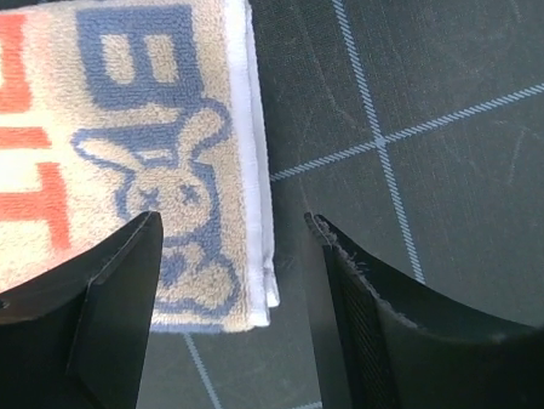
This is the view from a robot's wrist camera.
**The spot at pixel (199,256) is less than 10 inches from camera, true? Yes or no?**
yes

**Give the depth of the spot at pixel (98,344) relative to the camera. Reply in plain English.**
From where the picture was taken, the spot at pixel (98,344) is about 3.2 inches away.

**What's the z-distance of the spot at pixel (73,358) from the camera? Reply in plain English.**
The camera is separated from the spot at pixel (73,358) by 2.7 inches.

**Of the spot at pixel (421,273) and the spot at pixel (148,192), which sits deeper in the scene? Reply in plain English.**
Between the spot at pixel (421,273) and the spot at pixel (148,192), the object deeper in the scene is the spot at pixel (421,273).

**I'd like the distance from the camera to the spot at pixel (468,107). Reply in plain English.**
The distance between the lens and the spot at pixel (468,107) is 7.1 inches.

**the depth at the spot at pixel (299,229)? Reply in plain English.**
Relative to the camera, the spot at pixel (299,229) sits at a depth of 7.8 inches.

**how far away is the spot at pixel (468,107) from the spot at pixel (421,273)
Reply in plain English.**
A straight line from the spot at pixel (421,273) to the spot at pixel (468,107) would be 2.7 inches long.

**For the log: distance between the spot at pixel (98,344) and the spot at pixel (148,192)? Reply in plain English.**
Straight-line distance, the spot at pixel (98,344) to the spot at pixel (148,192): 3.8 inches.

